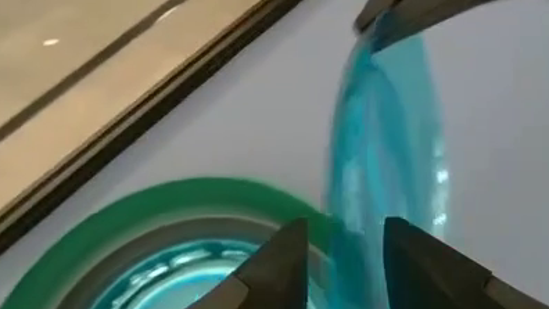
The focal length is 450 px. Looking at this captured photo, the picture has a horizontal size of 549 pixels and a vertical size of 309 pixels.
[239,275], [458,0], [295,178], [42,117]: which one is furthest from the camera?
[42,117]

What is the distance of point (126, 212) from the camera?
30.6 centimetres

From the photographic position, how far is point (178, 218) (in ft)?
1.013

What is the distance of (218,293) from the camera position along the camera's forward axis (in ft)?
0.223

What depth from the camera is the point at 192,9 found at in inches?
71.38

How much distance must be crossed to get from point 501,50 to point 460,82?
5.4 centimetres

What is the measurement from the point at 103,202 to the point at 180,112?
102 millimetres

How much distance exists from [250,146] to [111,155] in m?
0.116

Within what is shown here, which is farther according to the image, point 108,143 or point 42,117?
point 42,117

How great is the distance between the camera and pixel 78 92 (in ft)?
5.370

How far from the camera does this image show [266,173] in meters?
0.349

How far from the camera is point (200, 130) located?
1.265 ft

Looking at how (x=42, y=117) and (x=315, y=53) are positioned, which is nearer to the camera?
(x=315, y=53)

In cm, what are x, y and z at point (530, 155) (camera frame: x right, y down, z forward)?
(19.0, 0.1, 32.1)

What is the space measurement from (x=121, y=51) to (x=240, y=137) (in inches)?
59.48

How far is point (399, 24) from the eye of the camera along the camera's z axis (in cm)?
14.2

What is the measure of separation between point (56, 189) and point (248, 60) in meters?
0.199

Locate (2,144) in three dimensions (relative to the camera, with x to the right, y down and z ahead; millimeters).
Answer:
(-905, -32, 1542)

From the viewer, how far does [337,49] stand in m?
0.418

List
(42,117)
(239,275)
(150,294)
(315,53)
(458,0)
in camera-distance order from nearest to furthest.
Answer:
1. (239,275)
2. (458,0)
3. (150,294)
4. (315,53)
5. (42,117)

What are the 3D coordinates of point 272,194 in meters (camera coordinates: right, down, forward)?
(-0.001, 0.027, 0.297)

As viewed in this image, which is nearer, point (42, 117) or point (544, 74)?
point (544, 74)
